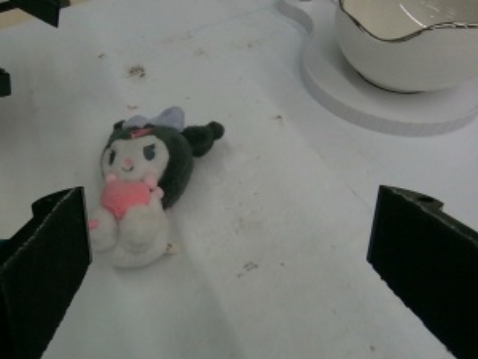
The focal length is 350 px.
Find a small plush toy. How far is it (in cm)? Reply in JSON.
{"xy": [153, 147], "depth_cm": 22.3}
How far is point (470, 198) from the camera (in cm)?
24.6
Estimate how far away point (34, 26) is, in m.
0.429
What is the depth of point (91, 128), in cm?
31.7
